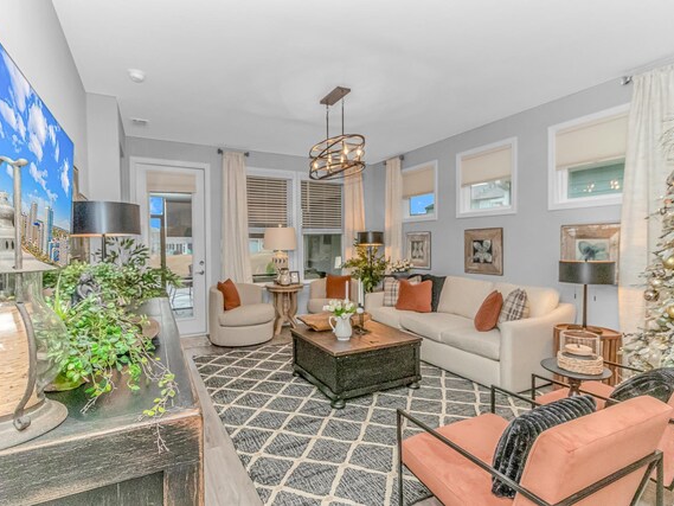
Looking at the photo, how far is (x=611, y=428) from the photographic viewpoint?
1177 millimetres

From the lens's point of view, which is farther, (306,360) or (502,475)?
(306,360)

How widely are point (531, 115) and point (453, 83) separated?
1256mm

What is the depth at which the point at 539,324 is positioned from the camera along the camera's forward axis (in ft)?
11.0

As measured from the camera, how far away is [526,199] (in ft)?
13.6

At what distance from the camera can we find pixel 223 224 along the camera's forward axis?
5436 mm

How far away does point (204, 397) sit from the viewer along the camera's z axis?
10.4 ft

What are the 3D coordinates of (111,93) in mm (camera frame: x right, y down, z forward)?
(-2149, -1526, 3467)

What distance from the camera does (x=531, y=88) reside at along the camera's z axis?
3.55 meters

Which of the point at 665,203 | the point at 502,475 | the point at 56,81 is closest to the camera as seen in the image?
the point at 502,475

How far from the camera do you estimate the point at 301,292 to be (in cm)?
610

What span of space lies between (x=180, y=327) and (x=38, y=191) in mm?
4083

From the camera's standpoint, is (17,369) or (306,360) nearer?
(17,369)

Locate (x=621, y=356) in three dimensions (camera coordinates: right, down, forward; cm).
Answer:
(244, 89, 319)

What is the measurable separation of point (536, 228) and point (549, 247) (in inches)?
10.0

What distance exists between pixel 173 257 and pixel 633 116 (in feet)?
18.2

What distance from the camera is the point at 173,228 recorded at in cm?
535

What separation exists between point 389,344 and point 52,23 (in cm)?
327

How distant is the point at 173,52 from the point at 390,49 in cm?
165

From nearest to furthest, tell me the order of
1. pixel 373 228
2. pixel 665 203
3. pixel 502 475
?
pixel 502 475, pixel 665 203, pixel 373 228

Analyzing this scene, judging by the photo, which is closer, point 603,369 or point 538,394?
point 603,369

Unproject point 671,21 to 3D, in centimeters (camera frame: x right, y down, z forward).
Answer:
(227, -157, 253)

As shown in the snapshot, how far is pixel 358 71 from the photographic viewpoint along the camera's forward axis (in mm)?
3138
